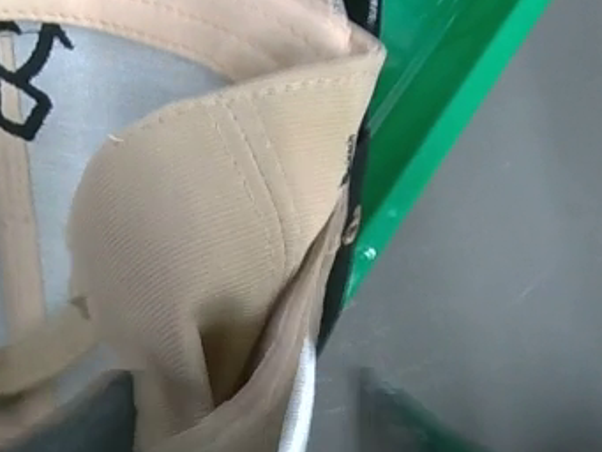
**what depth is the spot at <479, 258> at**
356 mm.

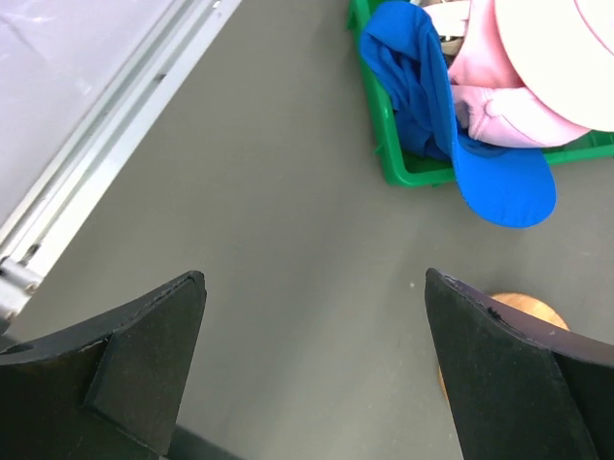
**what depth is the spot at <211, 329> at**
365 mm.

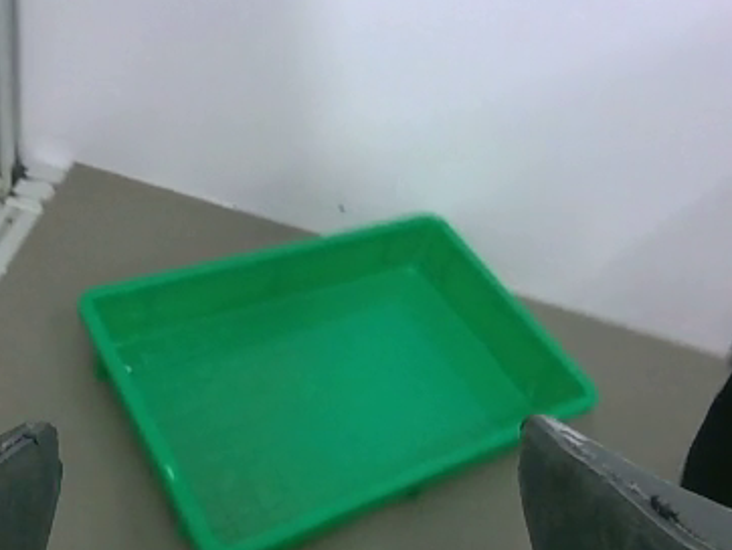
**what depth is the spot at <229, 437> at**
610 mm.

